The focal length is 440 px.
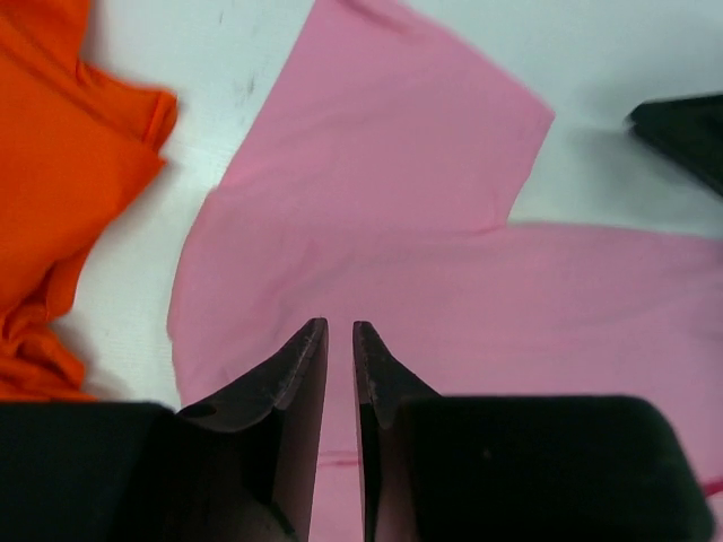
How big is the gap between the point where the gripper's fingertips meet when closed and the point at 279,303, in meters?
0.16

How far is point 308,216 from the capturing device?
0.30 m

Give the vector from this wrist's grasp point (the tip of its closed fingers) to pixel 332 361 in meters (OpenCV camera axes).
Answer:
(-0.012, 0.043, 0.165)

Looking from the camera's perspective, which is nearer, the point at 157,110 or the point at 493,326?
the point at 157,110

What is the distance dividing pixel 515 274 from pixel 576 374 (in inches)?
3.89

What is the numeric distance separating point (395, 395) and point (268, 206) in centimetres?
22.9

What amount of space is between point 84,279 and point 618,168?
38.7 centimetres

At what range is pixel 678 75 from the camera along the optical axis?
0.33 m

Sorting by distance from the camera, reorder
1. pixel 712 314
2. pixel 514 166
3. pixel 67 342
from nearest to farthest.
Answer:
1. pixel 67 342
2. pixel 514 166
3. pixel 712 314

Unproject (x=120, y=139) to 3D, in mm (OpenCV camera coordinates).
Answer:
(-127, -74, 235)

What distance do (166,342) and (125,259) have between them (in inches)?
2.38

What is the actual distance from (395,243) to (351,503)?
0.20 metres

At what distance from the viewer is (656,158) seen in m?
0.34

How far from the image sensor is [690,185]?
0.35 m

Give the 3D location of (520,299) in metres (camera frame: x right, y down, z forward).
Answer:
(0.123, 0.016, 0.333)

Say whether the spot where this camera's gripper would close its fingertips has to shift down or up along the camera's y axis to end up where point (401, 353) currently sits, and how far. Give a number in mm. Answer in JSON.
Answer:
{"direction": "down", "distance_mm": 38}

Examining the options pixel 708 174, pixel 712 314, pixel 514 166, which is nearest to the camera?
pixel 708 174

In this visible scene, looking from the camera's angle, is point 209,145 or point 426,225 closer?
point 209,145

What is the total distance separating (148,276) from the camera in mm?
286

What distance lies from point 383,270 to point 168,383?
0.17 metres

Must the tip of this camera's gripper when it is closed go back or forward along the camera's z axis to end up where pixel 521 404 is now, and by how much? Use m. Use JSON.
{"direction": "back", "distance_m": 0.115}

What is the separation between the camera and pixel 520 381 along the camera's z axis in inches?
13.41

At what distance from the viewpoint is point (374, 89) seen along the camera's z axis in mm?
294

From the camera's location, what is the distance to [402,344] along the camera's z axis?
322 mm

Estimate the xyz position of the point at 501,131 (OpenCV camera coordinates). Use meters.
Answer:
(0.102, -0.104, 0.312)

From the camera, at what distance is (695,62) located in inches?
13.12

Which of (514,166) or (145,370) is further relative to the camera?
(514,166)
